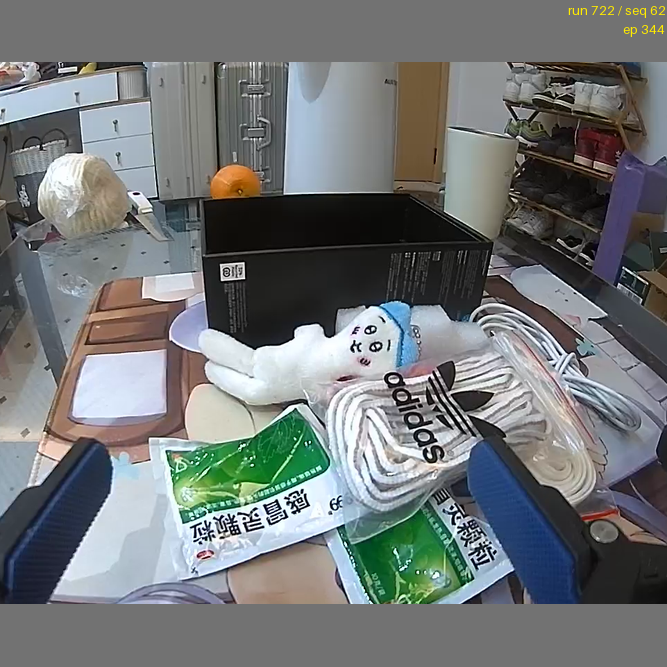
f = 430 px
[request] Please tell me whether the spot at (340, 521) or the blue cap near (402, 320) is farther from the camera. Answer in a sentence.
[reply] As for the spot at (340, 521) and the blue cap near (402, 320), the farther away is the blue cap near (402, 320).
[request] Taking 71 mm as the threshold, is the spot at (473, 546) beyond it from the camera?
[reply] Yes
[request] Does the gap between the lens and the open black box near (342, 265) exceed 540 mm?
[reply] No
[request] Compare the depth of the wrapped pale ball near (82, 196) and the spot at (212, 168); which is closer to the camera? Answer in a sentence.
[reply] Of the two, the wrapped pale ball near (82, 196) and the spot at (212, 168), the one nearest the camera is the wrapped pale ball near (82, 196).
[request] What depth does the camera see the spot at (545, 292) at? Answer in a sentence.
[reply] The spot at (545, 292) sits 370 mm from the camera.
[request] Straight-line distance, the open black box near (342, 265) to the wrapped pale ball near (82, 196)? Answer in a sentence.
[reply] The real-world distance between the open black box near (342, 265) and the wrapped pale ball near (82, 196) is approximately 350 mm.
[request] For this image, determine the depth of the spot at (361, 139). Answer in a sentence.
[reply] The range from the camera to the spot at (361, 139) is 457 mm.
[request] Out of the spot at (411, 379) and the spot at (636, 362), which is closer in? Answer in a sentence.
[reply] In this photo, of the spot at (411, 379) and the spot at (636, 362), the one closer to the camera is the spot at (411, 379).
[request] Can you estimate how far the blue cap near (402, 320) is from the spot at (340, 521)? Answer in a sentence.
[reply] Taking depth into account, the spot at (340, 521) and the blue cap near (402, 320) are 99 mm apart.
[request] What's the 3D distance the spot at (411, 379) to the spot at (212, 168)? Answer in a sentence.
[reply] The spot at (411, 379) and the spot at (212, 168) are 1920 mm apart.
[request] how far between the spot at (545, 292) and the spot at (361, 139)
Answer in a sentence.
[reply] The straight-line distance between the spot at (545, 292) and the spot at (361, 139) is 265 mm.
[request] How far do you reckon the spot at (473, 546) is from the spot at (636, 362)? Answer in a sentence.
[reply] As the crow flies, the spot at (473, 546) to the spot at (636, 362) is 240 mm.
